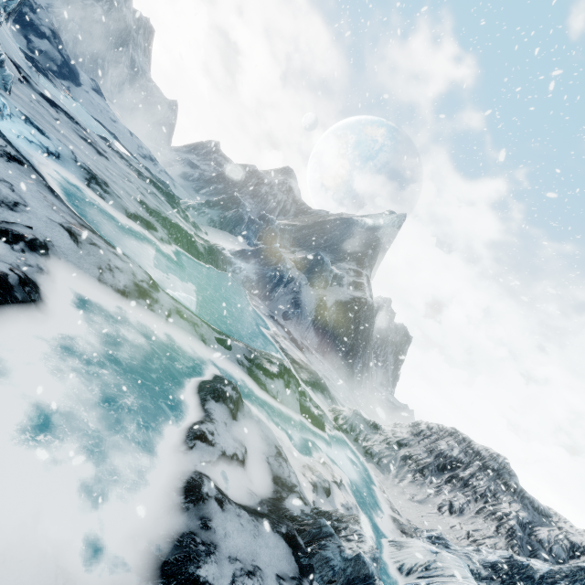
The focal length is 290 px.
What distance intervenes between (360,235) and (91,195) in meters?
54.0

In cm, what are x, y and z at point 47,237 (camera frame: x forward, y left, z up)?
(648, 542, 123)

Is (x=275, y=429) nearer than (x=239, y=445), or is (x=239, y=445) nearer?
(x=239, y=445)

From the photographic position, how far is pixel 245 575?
3574 mm

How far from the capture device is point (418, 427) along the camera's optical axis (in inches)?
683

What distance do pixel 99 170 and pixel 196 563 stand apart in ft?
62.3

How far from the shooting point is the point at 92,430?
13.8 feet

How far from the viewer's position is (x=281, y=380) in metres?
11.7

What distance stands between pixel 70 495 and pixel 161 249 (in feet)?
43.2

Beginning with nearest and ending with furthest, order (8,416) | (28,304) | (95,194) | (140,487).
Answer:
1. (8,416)
2. (140,487)
3. (28,304)
4. (95,194)

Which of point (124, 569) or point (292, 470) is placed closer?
point (124, 569)

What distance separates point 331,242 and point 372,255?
836 centimetres

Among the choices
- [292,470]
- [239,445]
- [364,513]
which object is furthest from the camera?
[364,513]

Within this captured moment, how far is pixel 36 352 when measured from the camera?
438cm

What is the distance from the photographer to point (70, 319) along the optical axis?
5.46 meters

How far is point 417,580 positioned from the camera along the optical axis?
7.71 meters

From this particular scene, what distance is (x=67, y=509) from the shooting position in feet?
10.6

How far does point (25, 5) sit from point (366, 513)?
232 feet

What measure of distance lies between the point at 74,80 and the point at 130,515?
65.2 m

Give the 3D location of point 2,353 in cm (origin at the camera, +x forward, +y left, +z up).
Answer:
(398, 395, -83)

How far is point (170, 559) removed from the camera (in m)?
3.30

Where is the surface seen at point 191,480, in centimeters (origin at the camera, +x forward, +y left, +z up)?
(447, 154, -287)

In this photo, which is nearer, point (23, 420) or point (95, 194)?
point (23, 420)
